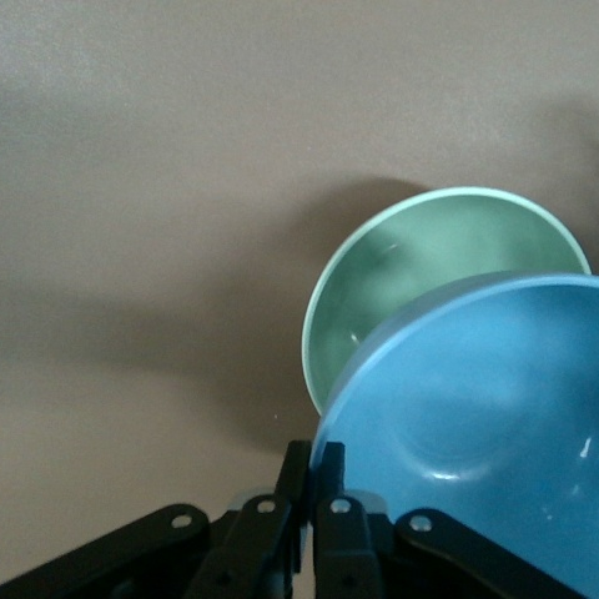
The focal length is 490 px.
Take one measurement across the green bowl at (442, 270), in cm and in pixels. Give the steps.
Real size ≈ 11.1 cm
Edge pixels: (302, 338), (544, 211)
Size in the image = √((544 − 302)² + (338 − 211)²) = 273 px
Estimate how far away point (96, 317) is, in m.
0.235
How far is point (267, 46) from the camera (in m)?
0.210
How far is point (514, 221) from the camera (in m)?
0.212
